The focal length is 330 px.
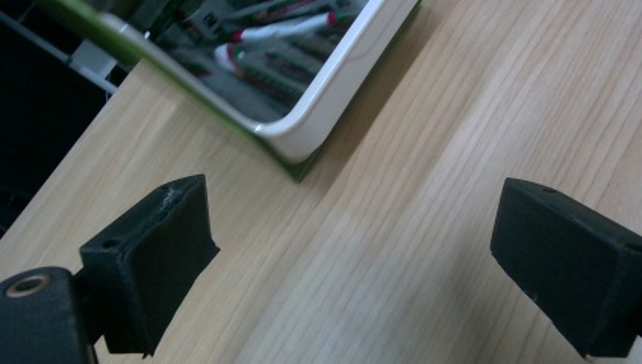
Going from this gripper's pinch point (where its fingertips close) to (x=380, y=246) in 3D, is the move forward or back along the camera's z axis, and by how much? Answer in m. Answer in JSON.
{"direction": "forward", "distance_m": 0.037}

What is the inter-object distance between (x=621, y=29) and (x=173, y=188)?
0.610 ft

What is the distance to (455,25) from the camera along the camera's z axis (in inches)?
7.22

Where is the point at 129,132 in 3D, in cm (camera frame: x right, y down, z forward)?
(-19.3, -4.9, 33.1)

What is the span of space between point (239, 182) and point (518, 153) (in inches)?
6.20

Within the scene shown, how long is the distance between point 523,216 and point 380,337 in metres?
0.079

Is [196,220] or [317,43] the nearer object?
[196,220]

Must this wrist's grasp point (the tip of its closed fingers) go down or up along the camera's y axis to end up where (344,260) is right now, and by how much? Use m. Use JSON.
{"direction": "down", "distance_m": 0.031}

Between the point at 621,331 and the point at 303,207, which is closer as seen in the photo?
the point at 621,331

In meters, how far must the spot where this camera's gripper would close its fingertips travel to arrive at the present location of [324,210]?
0.062

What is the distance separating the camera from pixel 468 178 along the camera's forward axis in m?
0.143

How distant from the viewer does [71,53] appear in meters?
1.378

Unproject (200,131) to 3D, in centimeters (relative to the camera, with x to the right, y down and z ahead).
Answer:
(-9.7, -4.1, 26.6)

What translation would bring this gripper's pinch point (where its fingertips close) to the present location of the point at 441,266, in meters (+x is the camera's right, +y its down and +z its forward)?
(0.039, 0.028, 0.021)

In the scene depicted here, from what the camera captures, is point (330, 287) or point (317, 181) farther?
point (317, 181)

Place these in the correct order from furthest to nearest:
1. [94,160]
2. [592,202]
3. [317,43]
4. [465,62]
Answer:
[94,160]
[465,62]
[317,43]
[592,202]

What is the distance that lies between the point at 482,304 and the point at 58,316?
0.125m

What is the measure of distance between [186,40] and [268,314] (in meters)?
0.154

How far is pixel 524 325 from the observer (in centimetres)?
11.2

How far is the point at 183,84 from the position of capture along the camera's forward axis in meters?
0.106

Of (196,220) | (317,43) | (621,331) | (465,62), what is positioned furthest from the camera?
(465,62)

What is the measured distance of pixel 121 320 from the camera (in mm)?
65

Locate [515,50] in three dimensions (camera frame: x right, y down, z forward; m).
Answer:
(0.095, -0.063, 0.158)

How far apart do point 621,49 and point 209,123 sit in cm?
24.9

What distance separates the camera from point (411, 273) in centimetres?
13.8

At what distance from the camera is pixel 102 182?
313 mm

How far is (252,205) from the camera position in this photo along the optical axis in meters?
0.202
